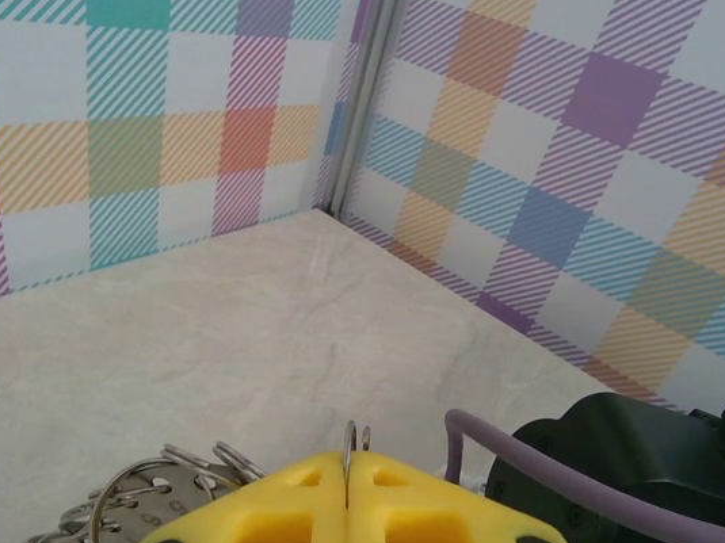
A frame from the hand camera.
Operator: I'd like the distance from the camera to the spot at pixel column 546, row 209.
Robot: 72.7 cm.
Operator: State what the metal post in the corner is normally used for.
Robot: It joins and supports the two wall panels where they meet.
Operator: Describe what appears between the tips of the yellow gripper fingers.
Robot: a thin metal ring or loop
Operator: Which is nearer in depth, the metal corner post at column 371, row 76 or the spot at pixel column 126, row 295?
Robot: The spot at pixel column 126, row 295.
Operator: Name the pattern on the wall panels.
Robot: multicoloured plaid with diagonal hatching
